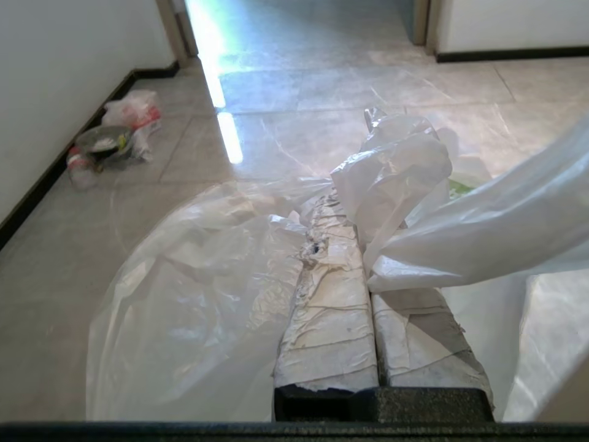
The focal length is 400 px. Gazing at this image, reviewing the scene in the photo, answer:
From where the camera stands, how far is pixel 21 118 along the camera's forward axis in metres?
1.244

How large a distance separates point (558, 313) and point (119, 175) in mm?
1299

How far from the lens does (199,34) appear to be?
2.239m

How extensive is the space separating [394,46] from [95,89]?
1309 millimetres

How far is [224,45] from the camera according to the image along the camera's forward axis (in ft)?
6.829

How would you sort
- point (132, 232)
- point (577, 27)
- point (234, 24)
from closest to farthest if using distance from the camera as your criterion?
point (132, 232) → point (577, 27) → point (234, 24)

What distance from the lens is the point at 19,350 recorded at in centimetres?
90.2

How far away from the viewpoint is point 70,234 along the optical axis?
116.0 cm

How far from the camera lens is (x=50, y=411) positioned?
31.20 inches

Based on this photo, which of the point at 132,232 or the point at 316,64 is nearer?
the point at 132,232

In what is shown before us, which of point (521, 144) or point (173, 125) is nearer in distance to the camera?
point (521, 144)

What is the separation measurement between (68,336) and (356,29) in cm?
189.5

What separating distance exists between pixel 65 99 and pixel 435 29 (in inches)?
58.18

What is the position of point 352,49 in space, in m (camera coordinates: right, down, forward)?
(0.276, -0.819, 1.880)

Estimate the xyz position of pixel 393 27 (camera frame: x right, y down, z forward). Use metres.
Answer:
(0.517, -1.010, 2.042)

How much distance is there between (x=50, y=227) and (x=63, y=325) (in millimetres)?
382

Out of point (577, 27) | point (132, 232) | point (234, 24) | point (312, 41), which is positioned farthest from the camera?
point (234, 24)

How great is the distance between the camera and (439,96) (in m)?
1.487

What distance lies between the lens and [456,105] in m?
1.424

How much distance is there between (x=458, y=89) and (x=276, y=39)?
1.020 metres

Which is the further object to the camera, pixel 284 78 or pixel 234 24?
pixel 234 24

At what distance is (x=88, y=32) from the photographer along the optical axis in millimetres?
1551

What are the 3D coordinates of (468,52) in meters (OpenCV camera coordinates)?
(0.742, -0.720, 1.643)
